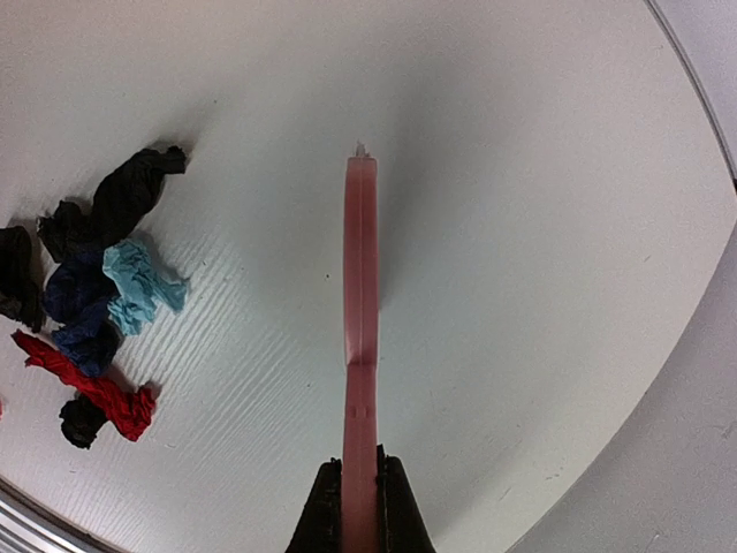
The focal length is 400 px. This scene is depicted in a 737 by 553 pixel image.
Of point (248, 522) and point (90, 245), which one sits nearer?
point (90, 245)

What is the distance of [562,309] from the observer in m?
0.289

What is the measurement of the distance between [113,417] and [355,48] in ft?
0.904

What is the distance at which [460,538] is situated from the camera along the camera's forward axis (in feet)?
1.079

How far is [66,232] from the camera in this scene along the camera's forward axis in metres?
0.180

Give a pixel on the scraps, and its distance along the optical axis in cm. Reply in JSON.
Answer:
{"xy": [92, 311], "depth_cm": 18.7}

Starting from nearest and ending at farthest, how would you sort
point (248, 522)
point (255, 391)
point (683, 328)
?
point (255, 391) < point (248, 522) < point (683, 328)

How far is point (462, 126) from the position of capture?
236 mm

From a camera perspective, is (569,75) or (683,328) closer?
(569,75)

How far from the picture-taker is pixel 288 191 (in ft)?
0.724

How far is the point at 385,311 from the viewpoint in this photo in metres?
0.251

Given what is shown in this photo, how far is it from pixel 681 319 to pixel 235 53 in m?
0.491

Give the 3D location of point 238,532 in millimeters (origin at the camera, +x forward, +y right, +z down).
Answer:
(267, -99, 209)

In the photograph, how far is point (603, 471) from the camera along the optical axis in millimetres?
360

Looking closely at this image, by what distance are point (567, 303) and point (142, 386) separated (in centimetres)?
31.8

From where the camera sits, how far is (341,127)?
0.719ft

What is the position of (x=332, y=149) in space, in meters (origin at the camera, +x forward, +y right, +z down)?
(0.221, -0.016, -0.074)

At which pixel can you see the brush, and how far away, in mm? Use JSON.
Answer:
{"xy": [361, 288], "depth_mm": 112}

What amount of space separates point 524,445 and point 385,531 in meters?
0.308
